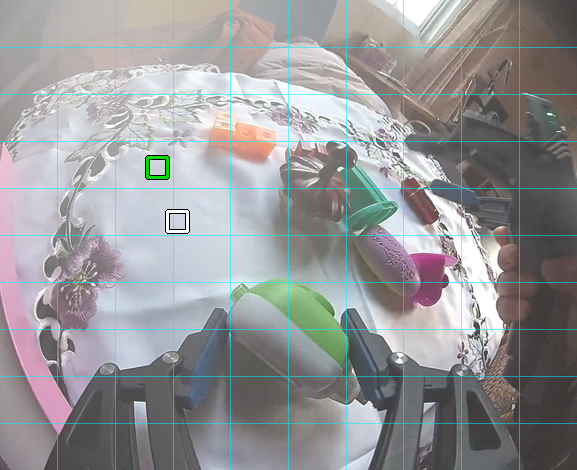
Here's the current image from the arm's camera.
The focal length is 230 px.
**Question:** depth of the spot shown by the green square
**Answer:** 15.3 cm.

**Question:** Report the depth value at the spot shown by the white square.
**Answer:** 13.9 cm.

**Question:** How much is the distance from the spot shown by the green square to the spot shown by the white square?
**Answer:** 5.4 cm.

